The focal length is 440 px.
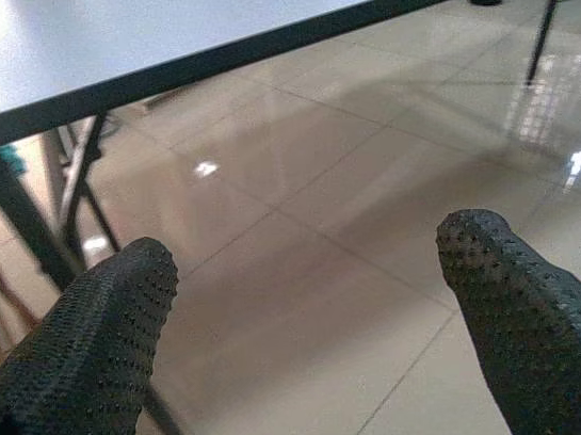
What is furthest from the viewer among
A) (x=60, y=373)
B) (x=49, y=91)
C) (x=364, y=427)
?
(x=364, y=427)

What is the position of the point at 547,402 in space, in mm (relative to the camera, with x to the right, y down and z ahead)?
(39, 28, 66)

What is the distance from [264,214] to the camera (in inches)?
45.37

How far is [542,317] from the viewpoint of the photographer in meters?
0.069

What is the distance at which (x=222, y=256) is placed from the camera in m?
1.056

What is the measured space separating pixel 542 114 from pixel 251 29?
1.320 meters

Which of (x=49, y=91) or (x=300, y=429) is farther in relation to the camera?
(x=300, y=429)

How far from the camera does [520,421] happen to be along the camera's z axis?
0.235 ft

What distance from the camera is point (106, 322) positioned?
0.222ft

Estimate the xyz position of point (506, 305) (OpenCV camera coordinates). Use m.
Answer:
(0.038, 0.015, 0.077)

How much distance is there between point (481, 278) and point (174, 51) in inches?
11.58

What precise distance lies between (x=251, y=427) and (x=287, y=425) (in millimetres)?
66

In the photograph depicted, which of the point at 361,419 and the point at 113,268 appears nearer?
the point at 113,268

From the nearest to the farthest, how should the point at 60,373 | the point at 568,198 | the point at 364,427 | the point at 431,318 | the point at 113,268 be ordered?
the point at 60,373
the point at 113,268
the point at 364,427
the point at 431,318
the point at 568,198

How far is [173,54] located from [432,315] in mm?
760

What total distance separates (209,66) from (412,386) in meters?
0.696

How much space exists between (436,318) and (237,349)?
1.343 feet

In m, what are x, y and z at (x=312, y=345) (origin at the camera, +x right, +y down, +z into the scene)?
(0.045, 0.258, 0.872)

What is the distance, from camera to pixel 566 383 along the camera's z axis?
2.48 inches

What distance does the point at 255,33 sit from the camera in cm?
33.1

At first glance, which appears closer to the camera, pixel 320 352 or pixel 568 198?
pixel 320 352

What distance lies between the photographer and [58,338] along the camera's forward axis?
6.2 centimetres

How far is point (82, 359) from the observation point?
0.062 meters
